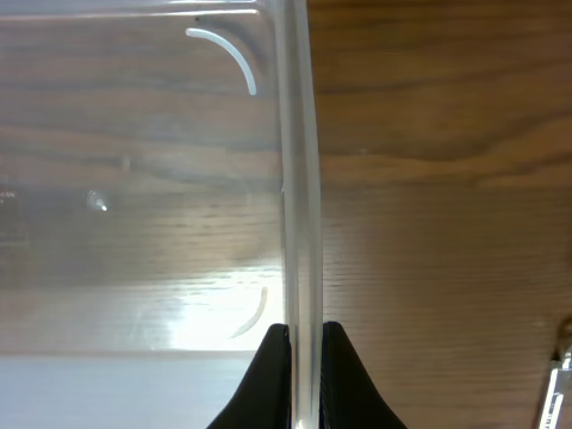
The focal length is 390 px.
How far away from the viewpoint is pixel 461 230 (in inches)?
8.18

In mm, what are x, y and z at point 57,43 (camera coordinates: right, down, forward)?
(-102, -76, 174)

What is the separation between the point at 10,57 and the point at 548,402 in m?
0.371

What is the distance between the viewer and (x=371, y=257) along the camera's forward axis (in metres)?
0.216

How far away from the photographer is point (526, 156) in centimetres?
19.1

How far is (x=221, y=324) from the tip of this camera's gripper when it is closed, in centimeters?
15.0

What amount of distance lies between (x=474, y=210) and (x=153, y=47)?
0.586ft

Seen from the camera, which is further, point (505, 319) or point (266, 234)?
point (505, 319)

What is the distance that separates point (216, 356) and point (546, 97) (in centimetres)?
23.2

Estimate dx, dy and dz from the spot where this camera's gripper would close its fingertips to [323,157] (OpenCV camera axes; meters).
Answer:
(0.016, -0.063, 0.098)

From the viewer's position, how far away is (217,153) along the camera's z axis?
0.193 m

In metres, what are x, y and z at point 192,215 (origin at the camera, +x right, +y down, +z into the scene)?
(-0.049, 0.000, 0.207)

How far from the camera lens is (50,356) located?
0.249m

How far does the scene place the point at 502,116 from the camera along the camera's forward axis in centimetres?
18.3

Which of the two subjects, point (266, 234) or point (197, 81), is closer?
point (197, 81)

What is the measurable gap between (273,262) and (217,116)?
84 millimetres

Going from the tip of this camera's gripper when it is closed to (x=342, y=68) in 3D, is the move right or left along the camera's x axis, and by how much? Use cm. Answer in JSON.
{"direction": "right", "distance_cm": 2.3}

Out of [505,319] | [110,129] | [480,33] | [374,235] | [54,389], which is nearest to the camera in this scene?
[480,33]

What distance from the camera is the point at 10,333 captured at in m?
0.241

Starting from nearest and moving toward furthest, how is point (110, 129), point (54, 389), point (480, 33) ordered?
point (480, 33), point (110, 129), point (54, 389)

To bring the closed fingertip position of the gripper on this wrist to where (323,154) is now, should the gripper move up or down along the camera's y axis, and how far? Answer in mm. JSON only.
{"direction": "up", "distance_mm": 64}

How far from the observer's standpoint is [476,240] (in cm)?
21.0

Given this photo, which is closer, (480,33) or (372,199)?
(480,33)

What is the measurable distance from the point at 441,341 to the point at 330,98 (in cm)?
16.6

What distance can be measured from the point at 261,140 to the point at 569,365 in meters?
0.229

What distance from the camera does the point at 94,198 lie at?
204 mm

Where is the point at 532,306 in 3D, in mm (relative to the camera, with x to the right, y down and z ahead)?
(149, 56, 228)
